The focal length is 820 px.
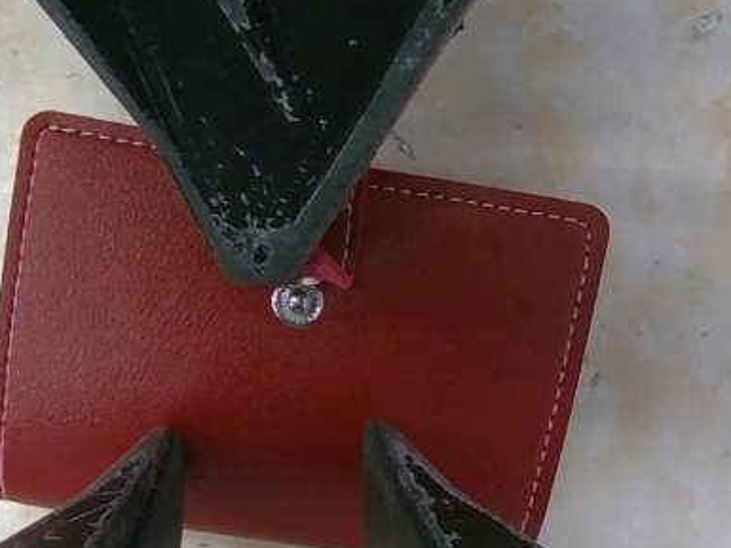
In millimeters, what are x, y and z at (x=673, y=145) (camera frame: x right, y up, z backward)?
(64, 27, -180)

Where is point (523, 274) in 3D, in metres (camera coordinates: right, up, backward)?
(0.028, 0.000, -0.149)

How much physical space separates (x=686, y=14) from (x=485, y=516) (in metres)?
0.13

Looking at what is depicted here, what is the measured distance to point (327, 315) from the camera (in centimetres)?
14.6

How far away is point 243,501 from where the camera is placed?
15.0cm

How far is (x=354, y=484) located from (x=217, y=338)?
37mm

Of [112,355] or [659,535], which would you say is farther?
[659,535]

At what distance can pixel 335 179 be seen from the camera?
0.11m

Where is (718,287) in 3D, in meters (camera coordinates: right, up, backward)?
(0.075, -0.003, -0.182)

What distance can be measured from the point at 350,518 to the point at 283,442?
0.02 metres

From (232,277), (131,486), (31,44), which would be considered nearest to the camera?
(131,486)

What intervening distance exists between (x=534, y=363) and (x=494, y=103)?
57 mm

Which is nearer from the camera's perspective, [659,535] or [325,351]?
[325,351]

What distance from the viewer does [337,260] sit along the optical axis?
146mm

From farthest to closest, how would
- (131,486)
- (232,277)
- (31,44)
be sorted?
(31,44) > (232,277) > (131,486)

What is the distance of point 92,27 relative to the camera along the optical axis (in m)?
0.10

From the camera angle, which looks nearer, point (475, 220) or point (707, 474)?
point (475, 220)

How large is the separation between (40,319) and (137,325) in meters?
0.02

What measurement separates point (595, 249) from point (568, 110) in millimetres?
41

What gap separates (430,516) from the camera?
99 millimetres

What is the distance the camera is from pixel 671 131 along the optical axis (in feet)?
0.59

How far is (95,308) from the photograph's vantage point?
143mm

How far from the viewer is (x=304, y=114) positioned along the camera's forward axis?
105 mm
